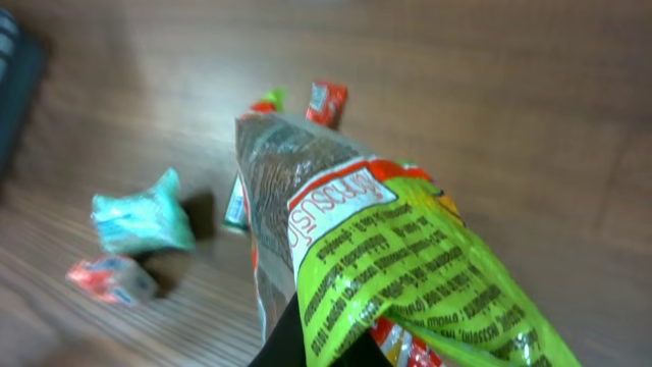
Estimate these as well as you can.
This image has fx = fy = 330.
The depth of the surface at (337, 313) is 6.2 centimetres.
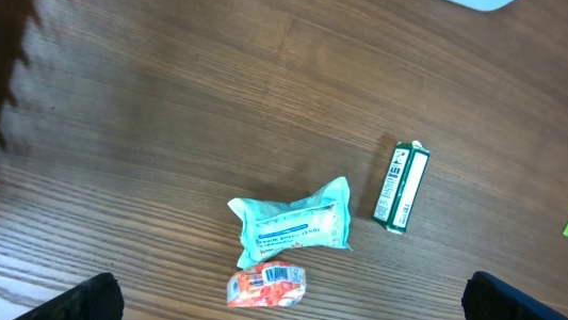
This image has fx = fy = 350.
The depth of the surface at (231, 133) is 35.3 centimetres.
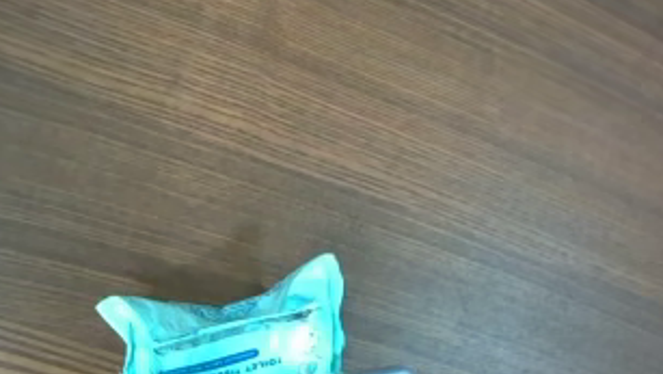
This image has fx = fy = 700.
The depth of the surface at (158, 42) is 34.9 centimetres.
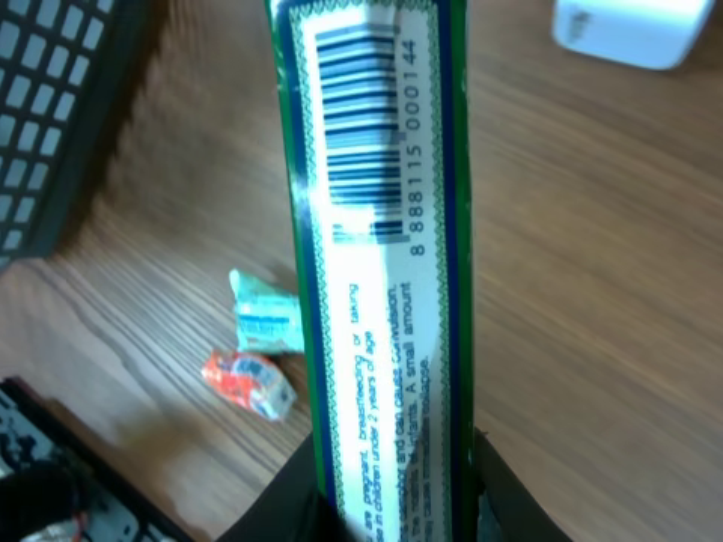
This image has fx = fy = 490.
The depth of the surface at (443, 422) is 6.4 centimetres.
